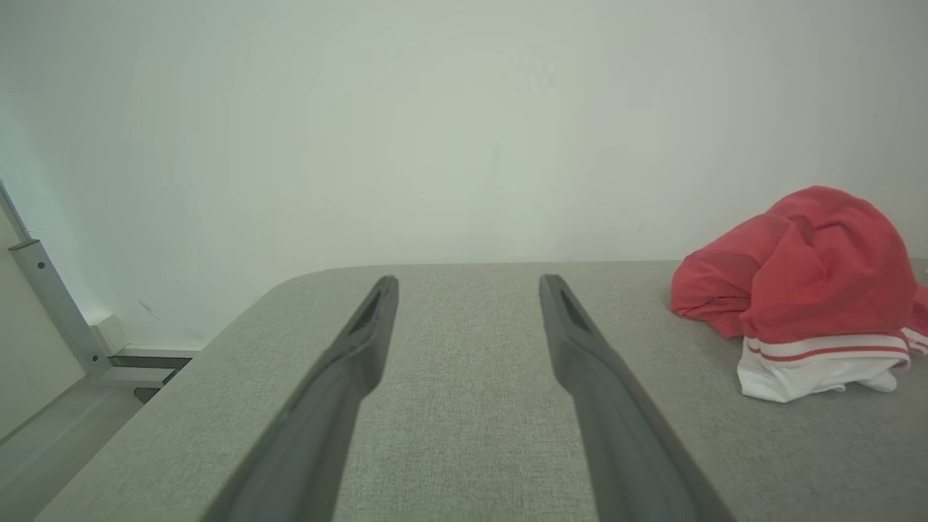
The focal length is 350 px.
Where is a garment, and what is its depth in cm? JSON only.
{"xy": [800, 283], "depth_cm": 24.5}
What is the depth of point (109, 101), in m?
0.599
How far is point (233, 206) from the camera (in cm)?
66.9
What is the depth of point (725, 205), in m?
0.634
